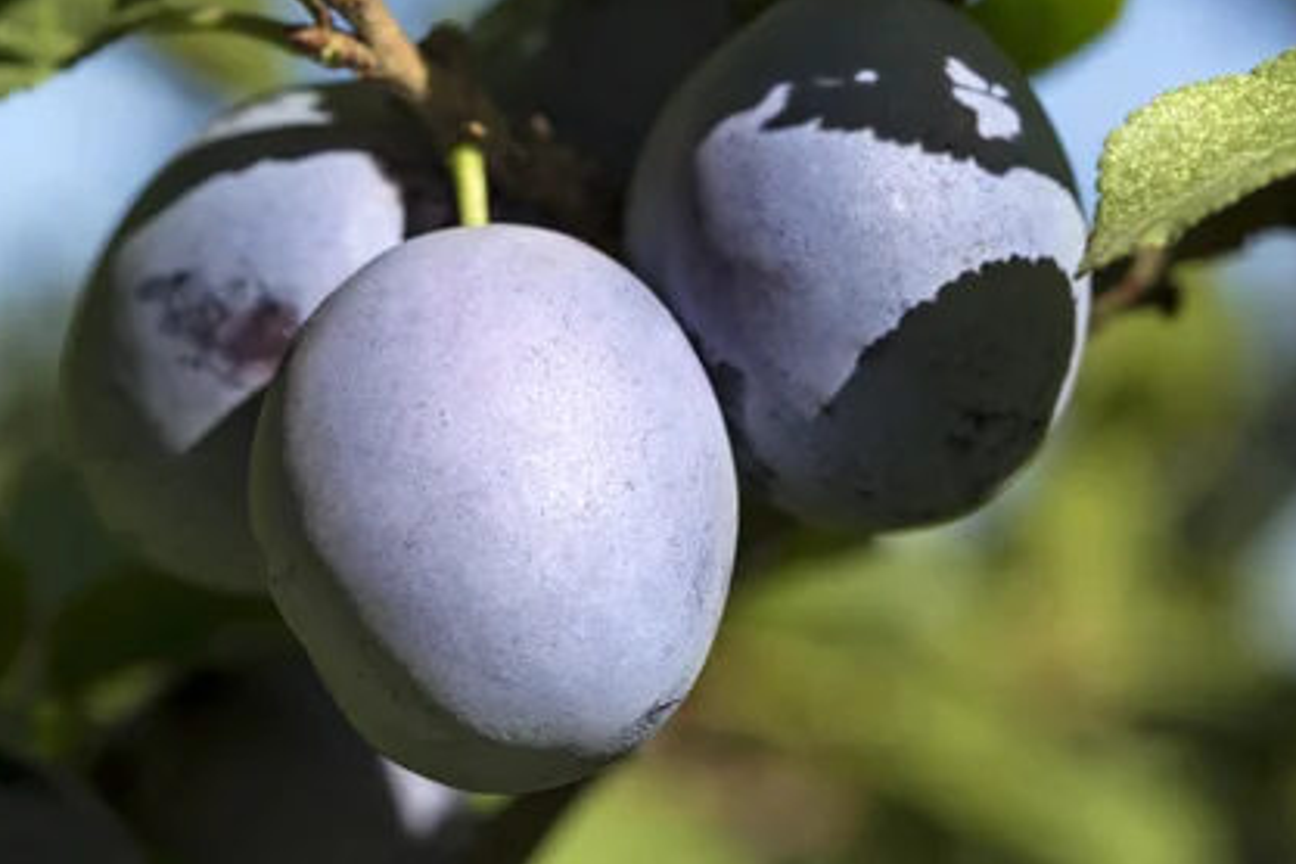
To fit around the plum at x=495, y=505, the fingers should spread 3.7 centimeters.
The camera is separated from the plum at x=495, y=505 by 25.3 centimeters.
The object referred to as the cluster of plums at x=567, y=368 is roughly 8.3 centimeters long.
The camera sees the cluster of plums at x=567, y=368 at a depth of 25.8 centimeters.
